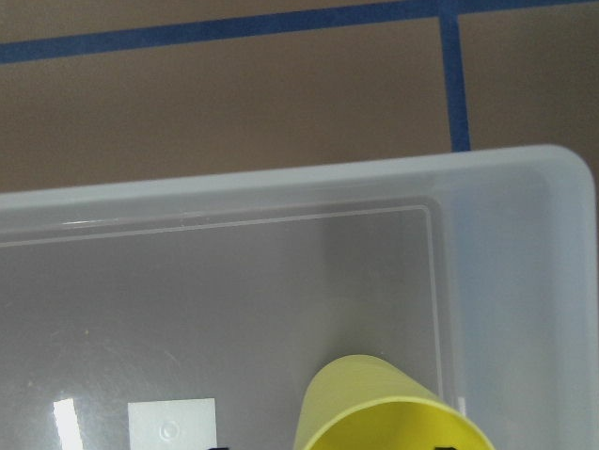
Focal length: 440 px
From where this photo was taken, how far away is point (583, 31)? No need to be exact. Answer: 23cm.
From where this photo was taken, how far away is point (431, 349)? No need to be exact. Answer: 23cm.
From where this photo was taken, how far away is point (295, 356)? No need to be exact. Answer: 23cm.
